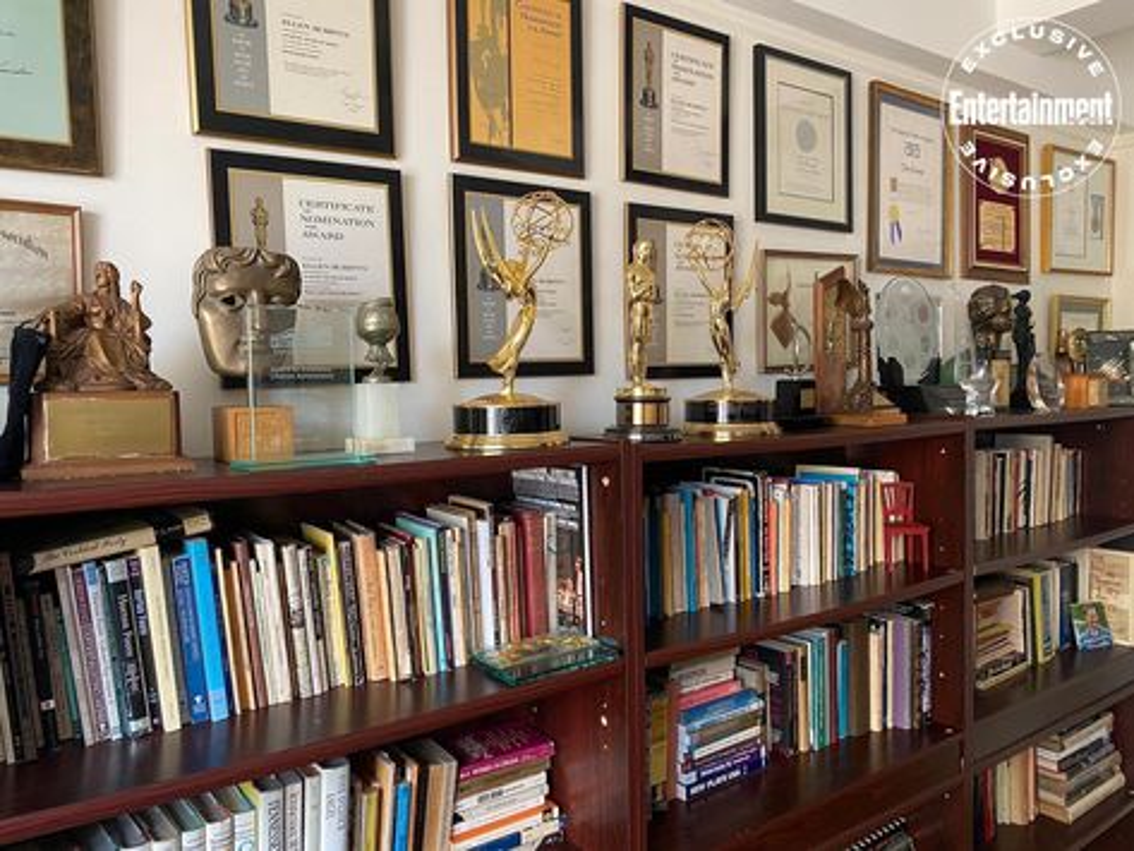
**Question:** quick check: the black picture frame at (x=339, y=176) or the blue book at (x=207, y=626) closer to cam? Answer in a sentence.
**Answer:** Of the two, the black picture frame at (x=339, y=176) and the blue book at (x=207, y=626), the one nearest the camera is the blue book.

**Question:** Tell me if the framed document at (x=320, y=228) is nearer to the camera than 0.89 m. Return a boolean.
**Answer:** false

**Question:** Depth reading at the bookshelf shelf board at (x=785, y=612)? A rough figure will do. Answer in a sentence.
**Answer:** The camera depth at the bookshelf shelf board at (x=785, y=612) is 1.9 m.

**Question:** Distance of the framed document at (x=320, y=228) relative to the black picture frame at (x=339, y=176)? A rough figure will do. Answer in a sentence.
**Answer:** The vector from the black picture frame at (x=339, y=176) to the framed document at (x=320, y=228) has a length of 0.1 m.

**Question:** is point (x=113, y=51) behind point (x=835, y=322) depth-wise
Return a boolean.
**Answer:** false

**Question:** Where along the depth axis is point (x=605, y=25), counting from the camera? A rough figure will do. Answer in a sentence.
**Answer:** The range from the camera to point (x=605, y=25) is 2.1 m.

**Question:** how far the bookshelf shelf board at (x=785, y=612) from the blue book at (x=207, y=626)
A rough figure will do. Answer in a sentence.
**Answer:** Measured in 3D, the distance from the bookshelf shelf board at (x=785, y=612) to the blue book at (x=207, y=626) is 1.0 m.

